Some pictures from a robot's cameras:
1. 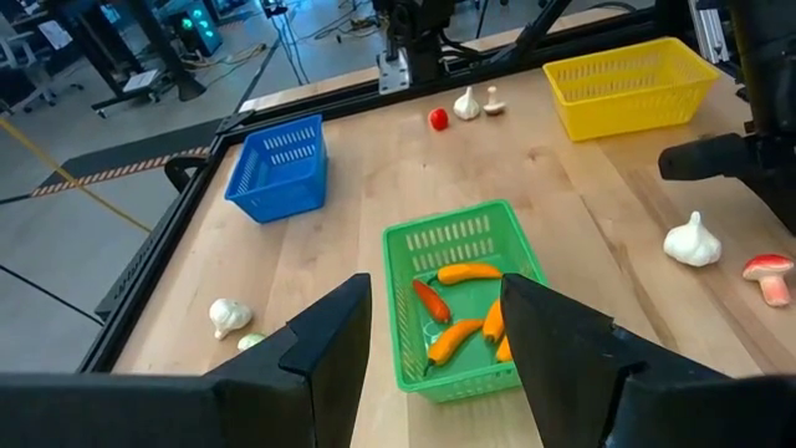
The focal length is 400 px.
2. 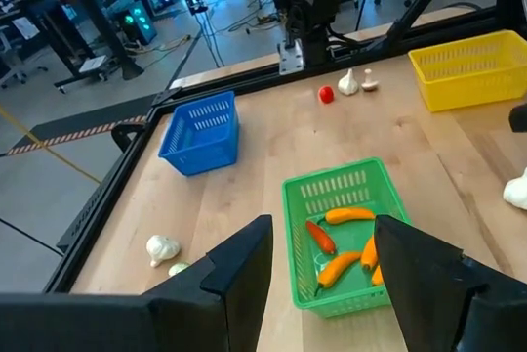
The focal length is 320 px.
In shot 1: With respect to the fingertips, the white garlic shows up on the right side of the frame.
